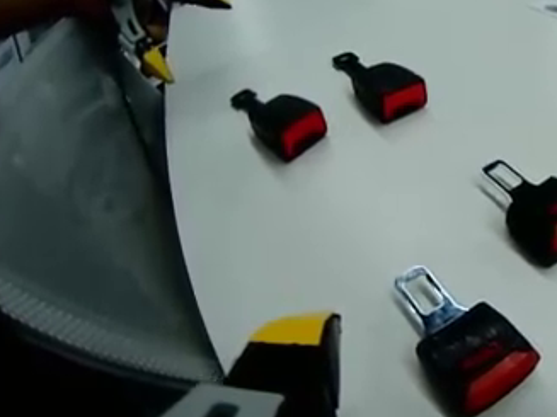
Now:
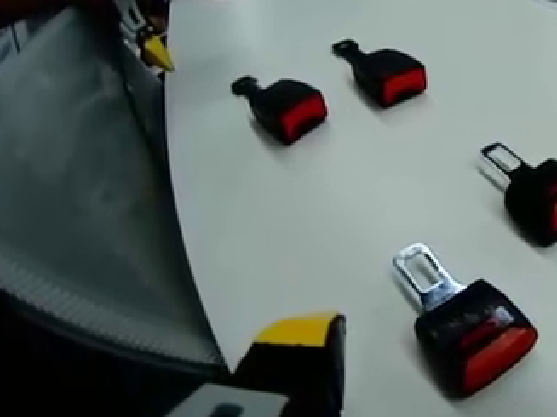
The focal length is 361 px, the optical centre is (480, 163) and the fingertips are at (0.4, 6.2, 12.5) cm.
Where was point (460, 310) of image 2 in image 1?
[462, 333]
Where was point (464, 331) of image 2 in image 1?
[465, 354]
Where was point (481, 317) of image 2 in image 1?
[483, 340]
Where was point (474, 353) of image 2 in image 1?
[477, 375]
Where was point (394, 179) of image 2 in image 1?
[394, 197]
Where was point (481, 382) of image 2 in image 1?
[483, 404]
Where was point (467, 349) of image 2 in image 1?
[470, 372]
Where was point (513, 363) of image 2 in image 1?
[515, 384]
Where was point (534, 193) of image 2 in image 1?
[536, 212]
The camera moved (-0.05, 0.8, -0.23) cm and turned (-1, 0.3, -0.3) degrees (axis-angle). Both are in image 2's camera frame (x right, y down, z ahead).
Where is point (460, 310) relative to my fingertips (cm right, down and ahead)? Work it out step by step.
Match in image 1: (462, 333)
Lens distortion: too large to triangulate
Estimated depth ≈ 16.5 cm
Right of the camera ≈ -0.9 cm
Down from the camera ≈ 7.2 cm
Offset = (right, down, depth) − fingertips = (-0.9, 7.2, 16.5) − (0.4, 6.2, 12.5) = (-1.3, 1.0, 4.0) cm
Between the fingers? no
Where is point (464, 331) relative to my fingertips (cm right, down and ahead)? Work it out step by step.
Match in image 1: (465, 354)
Lens distortion: too large to triangulate
Estimated depth ≈ 15.6 cm
Right of the camera ≈ -0.7 cm
Down from the camera ≈ 7.9 cm
Offset = (right, down, depth) − fingertips = (-0.7, 7.9, 15.6) − (0.4, 6.2, 12.5) = (-1.1, 1.7, 3.1) cm
Between the fingers? no
